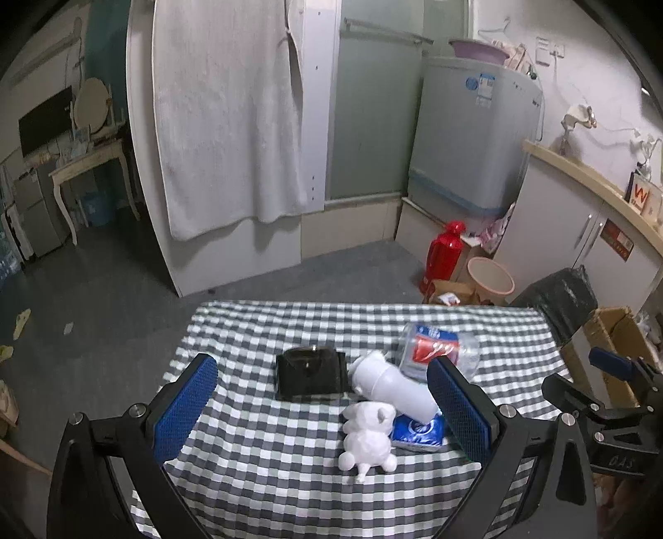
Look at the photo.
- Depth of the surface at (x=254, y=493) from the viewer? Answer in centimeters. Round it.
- about 17 centimeters
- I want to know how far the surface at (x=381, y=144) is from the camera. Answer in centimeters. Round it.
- about 105 centimeters
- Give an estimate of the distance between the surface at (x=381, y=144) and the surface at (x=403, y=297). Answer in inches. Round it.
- about 29 inches
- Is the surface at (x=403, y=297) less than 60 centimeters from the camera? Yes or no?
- no
